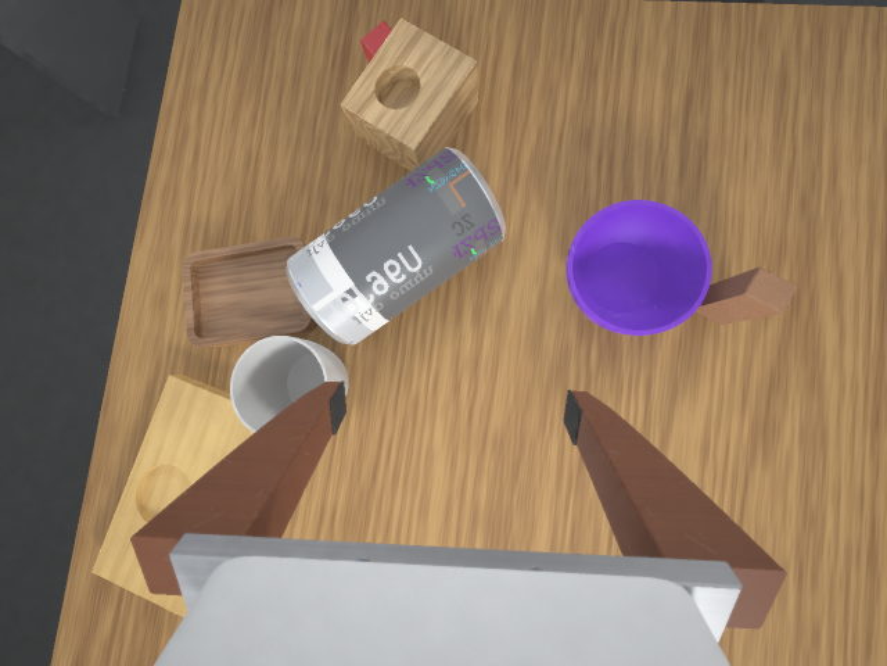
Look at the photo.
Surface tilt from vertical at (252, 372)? About 3°.
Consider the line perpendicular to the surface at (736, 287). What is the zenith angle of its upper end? About 90°.
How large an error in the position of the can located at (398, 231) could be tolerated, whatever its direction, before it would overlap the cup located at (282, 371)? About 10 mm.
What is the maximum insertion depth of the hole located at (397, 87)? About 15 mm.
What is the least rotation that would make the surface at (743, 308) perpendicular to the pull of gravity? About 90°.
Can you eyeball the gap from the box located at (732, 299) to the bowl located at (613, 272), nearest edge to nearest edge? About 8 mm.
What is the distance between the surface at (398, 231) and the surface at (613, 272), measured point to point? About 145 mm.
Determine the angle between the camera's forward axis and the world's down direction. About 8°.
